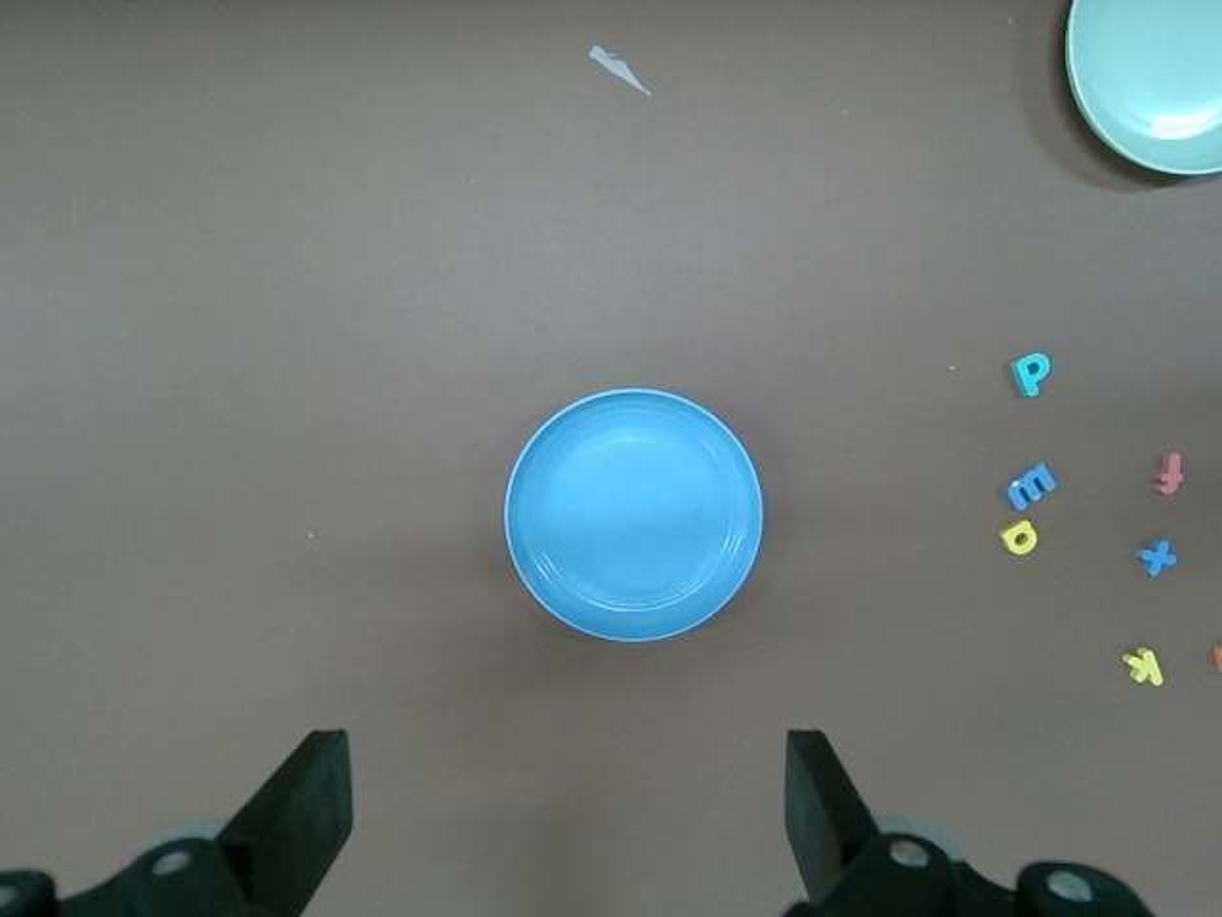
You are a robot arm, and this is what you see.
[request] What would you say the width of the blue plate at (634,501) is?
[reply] Approx. 7.8 in
